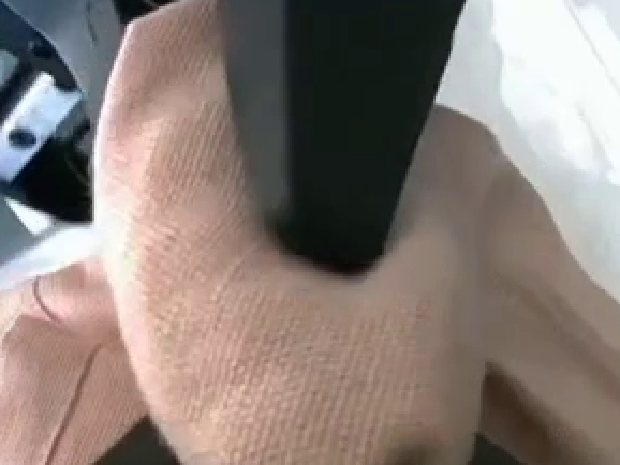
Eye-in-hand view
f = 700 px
From where the camera sits, does the point at (541, 388) lie nearer than the point at (528, 9)? Answer yes or no.
=> yes
Depth reading at the point at (520, 433)? Use a full sentence.
=> The camera is separated from the point at (520, 433) by 3.7 in.
Distance of the point at (329, 256) from the lens? Use a full sentence.
=> The point at (329, 256) is at a depth of 2.8 in.
How far back from the lens is the point at (153, 256)? Use a full sentence.
=> From the viewpoint of this photo, the point at (153, 256) is 2.6 in away.
Please report the distance between the lens and the point at (307, 215). Use a full sentence.
=> The distance between the lens and the point at (307, 215) is 2.7 in.
What depth does the camera see the point at (329, 376) at? Use a full sentence.
=> The point at (329, 376) sits 2.4 in from the camera.
